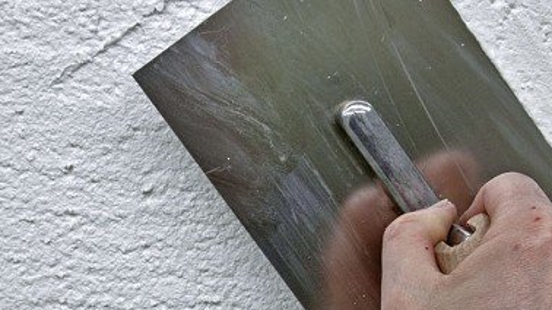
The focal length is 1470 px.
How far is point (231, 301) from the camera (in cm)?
68.6
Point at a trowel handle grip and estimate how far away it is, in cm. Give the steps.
Location: (403, 177)
Endpoints: (342, 104), (466, 255)
Apparent span = sqrt((466 - 342)^2 + (255 - 104)^2) = 195 px
True span ≈ 8.7 cm
Distance from the camera = focal length * true span / apparent span = 1470 * 8.7 / 195 = 65.6 cm
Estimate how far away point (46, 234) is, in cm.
67.9
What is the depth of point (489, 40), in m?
0.67
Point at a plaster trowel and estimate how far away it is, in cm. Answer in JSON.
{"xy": [368, 136], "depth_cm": 65.4}
